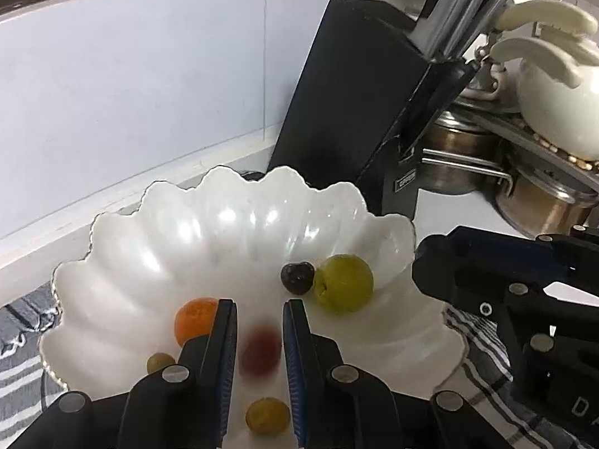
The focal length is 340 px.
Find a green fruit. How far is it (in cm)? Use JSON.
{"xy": [342, 284], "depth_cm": 24.7}
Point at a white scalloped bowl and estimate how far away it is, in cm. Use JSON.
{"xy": [221, 239], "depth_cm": 31.9}
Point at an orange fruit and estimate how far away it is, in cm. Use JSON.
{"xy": [193, 319], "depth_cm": 22.5}
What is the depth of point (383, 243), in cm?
27.4
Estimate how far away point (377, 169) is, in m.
0.288
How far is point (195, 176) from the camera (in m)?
0.368
